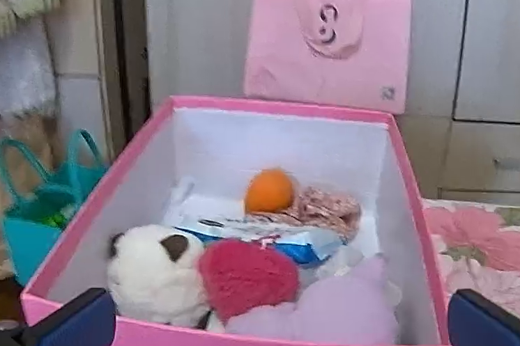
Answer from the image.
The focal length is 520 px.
**To grab the white panda plush @ (154, 268), should the gripper move toward the right or left side of the image?**
Left.

**If the camera were focused on the orange ball @ (270, 191), would switching to the lilac soft toy @ (332, 310) mean focusing farther away?**
No.

**Which horizontal direction in the camera image points from the lilac soft toy @ (332, 310) toward the red fluffy heart @ (248, 274): left or right?**
Left.

**Trimming a strip off just one side edge, which side, right or left, would you crop to cut out the lilac soft toy @ (332, 310) but keep the red fluffy heart @ (248, 274)?**
Right.

**To close the gap between the orange ball @ (270, 191) and the white panda plush @ (154, 268) by moving only the orange ball @ (270, 191), which way should the arm slide it in the image, left or right?**
Left.

**If the photo were flipped upside down, which of the red fluffy heart @ (248, 274) or the orange ball @ (270, 191) would end up nearer the bottom edge?**
The orange ball.

